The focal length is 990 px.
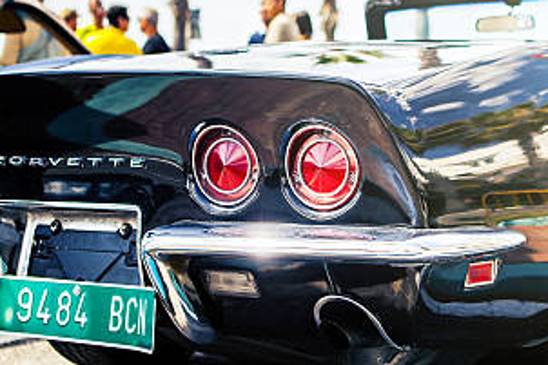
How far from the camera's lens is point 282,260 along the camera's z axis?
2064 millimetres

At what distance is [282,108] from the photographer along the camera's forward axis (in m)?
2.14

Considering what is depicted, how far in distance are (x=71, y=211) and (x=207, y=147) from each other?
391 mm

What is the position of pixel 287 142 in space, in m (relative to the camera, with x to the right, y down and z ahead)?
(0.03, -0.09, 2.14)

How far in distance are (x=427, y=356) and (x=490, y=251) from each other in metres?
0.29

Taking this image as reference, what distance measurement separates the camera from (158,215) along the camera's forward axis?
7.44 ft

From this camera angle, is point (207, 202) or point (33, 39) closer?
point (207, 202)

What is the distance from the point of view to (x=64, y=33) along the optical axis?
525 cm

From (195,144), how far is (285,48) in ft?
1.99

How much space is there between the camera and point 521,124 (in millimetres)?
2156

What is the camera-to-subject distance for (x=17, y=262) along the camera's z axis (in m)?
2.48

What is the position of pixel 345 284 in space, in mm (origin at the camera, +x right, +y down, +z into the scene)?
(147, 208, 2044)

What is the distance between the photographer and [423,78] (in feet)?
7.01

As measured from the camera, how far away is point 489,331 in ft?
7.05

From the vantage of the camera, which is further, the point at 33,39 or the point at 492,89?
the point at 33,39

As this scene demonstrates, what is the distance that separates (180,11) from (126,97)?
1344 cm

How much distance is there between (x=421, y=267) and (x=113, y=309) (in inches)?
28.9

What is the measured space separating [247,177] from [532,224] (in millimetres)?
633

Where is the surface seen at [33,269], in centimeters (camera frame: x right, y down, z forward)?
(-57, 21, 246)

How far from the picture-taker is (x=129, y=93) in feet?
7.68

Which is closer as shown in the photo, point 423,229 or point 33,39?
point 423,229
